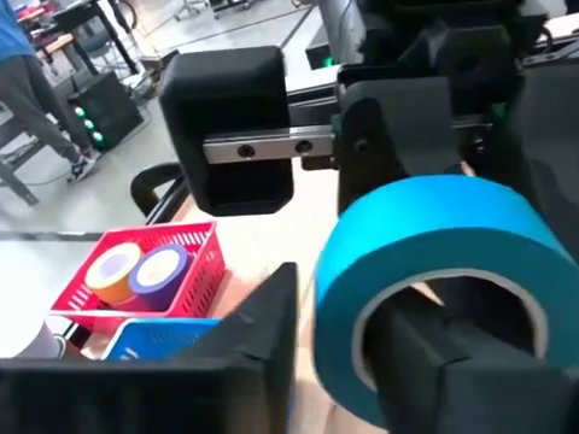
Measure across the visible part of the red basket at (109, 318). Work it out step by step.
True span: about 16.3 cm
Edges: (63, 291), (223, 262)
Span in pixels = sqrt((223 - 63)^2 + (291 - 262)^2) = 163 px
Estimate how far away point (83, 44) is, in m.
3.343
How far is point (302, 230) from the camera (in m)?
0.421
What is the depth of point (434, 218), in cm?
7.2
